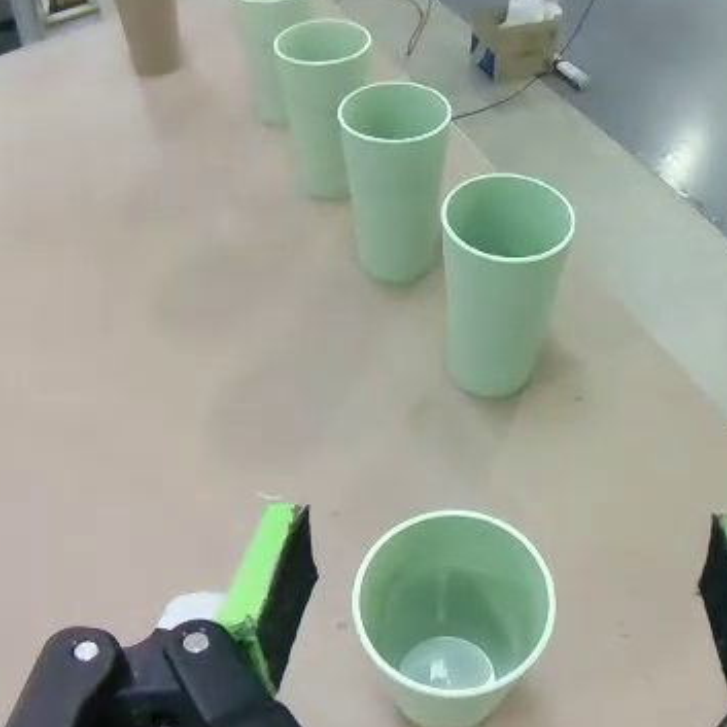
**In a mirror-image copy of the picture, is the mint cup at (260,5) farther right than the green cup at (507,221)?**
yes

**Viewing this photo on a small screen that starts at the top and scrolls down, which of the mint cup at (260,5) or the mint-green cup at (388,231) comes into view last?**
the mint-green cup

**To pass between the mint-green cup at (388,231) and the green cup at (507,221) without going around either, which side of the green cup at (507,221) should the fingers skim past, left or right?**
left

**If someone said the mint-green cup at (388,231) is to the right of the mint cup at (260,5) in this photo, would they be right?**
yes

